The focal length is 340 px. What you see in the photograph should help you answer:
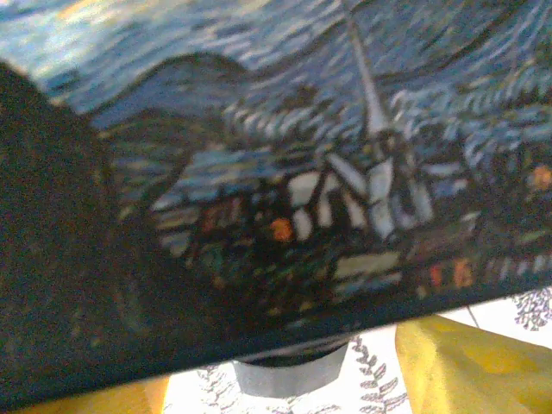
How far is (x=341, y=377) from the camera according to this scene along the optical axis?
4.43 inches

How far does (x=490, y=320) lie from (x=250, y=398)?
0.087m

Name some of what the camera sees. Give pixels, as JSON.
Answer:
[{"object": "blue painted box", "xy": [345, 172]}]

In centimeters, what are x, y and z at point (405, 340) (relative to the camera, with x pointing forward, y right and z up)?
(8.7, 3.3, -3.5)

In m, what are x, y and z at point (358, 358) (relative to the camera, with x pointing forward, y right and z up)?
(0.113, 0.027, -0.051)

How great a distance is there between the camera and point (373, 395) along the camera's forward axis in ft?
0.369

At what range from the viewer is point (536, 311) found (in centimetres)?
11.9

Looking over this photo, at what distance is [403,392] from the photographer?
0.113 m

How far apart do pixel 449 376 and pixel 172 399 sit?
0.283 ft

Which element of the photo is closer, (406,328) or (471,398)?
(471,398)

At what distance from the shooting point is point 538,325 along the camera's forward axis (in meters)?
0.118

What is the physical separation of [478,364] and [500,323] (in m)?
0.064

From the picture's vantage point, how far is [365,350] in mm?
114

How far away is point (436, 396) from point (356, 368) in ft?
0.150

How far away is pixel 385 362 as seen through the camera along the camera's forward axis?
0.114m

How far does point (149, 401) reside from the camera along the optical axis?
7.8 cm

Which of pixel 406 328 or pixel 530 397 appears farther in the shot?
pixel 406 328
